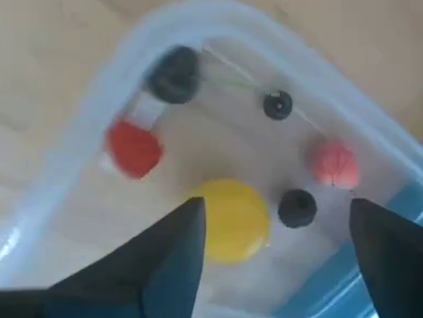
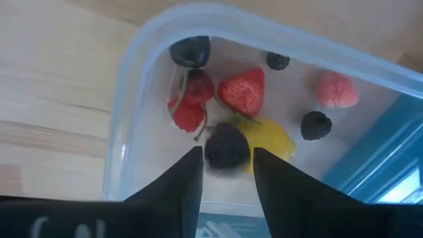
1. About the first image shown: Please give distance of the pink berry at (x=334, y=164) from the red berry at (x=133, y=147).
roughly 10.9 cm
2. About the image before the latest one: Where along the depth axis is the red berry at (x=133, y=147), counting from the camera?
roughly 16.6 cm
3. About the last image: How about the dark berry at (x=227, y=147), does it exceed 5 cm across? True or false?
false
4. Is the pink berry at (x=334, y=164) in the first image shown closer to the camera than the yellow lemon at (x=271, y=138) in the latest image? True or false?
false
